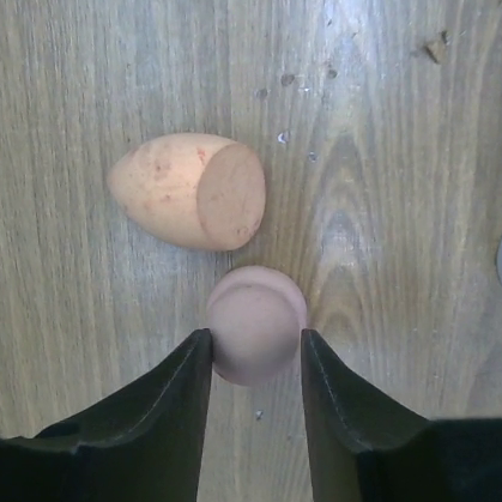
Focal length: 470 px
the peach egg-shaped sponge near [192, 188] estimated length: 0.055 metres.
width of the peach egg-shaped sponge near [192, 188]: 0.037 metres.
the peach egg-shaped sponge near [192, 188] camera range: 0.145 metres.
